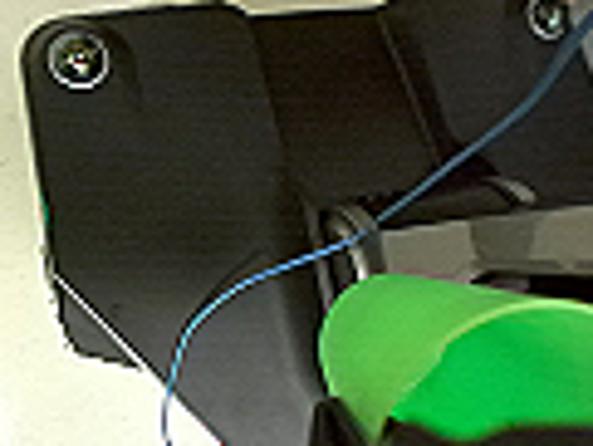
**Question:** How far does the camera sit from the bright green bowl at 492,365? Roughly is fine.
**Answer:** About 17 centimetres

**Question:** So how far away from us is the point at 237,237 in this picture? Roughly is fine.
**Answer:** About 40 centimetres

**Question:** Find how much deeper the point at 291,325 is than the point at 419,345 in this image. Roughly is fine.
**Answer:** About 27 centimetres

**Question:** Which is nearest the camera out of the point at 521,325 and the point at 149,218?
**Answer:** The point at 521,325

**Question:** Of the two, the point at 95,115 and the point at 531,374, which is closest to the camera?
**Answer:** The point at 531,374

**Question:** Measure the bright green bowl at 492,365 to the point at 419,345, straight line. Roughly is fine.
**Answer:** About 6 centimetres

**Question:** distance from the point at 149,218 to the point at 291,325? Roughly is fine.
**Answer:** About 16 centimetres

